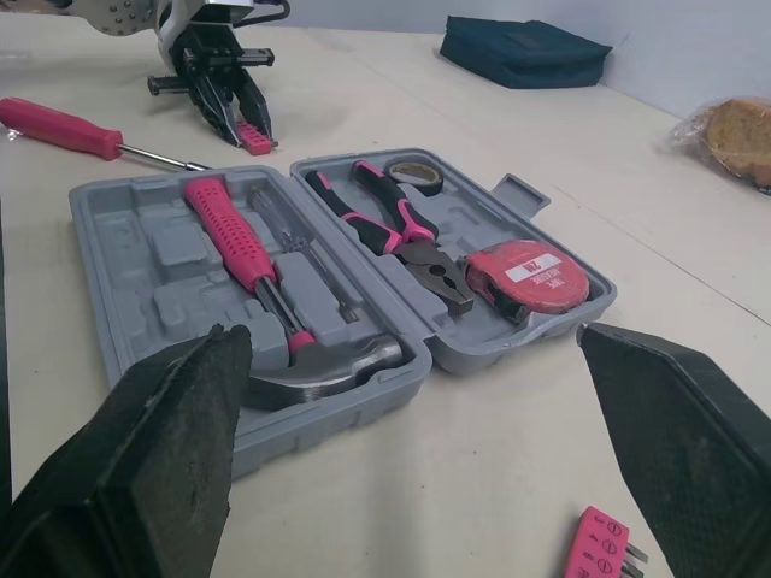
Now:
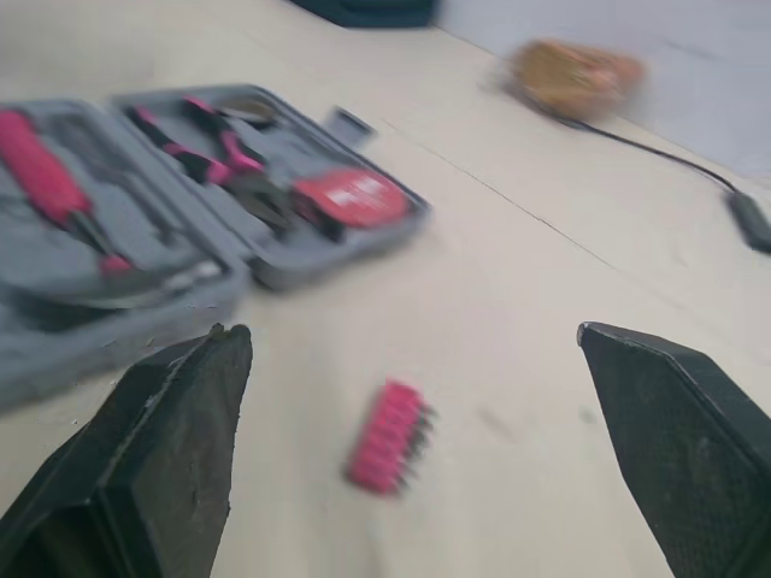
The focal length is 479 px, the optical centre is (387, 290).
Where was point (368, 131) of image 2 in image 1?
[539, 199]
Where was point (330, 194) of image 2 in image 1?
[506, 270]
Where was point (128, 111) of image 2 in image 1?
[308, 176]
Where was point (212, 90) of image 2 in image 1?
[382, 154]
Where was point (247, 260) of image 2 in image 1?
[426, 340]
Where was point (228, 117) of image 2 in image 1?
[398, 182]
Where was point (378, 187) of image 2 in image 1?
[556, 262]
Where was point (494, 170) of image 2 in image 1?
[678, 241]
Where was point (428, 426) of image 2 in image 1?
[638, 573]
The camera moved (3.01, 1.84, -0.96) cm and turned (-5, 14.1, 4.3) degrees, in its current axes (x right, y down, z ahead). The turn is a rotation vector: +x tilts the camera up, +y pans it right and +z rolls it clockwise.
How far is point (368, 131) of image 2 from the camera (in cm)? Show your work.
In image 1: (539, 199)
Lens distortion: small
Without the rotation = (539, 199) rotated by (5, -14.1, -4.3) degrees = (410, 153)
Parallax in x = 410 − 368 = 42 px
Pixels from centre = 410 − 387 = 23 px
Depth = (focal length × move right − pixels from centre × move ahead) ÷ parallax = (479 × 3.01 − 23 × (-0.96)) ÷ 42 = (1441.79 − (-22.08)) ÷ 42 = 1463.87 ÷ 42 = 34.9 cm
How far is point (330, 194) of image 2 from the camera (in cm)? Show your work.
In image 1: (506, 270)
Lens distortion: small
Without the rotation = (506, 270) rotated by (5, -14.1, -4.3) degrees = (383, 225)
Parallax in x = 383 − 330 = 53 px
Pixels from centre = 383 − 387 = -4 px
Depth = (focal length × move right − pixels from centre × move ahead) ÷ parallax = (479 × 3.01 − (-4) × (-0.96)) ÷ 53 = (1441.79 − 3.84) ÷ 53 = 1437.95 ÷ 53 = 27.1 cm
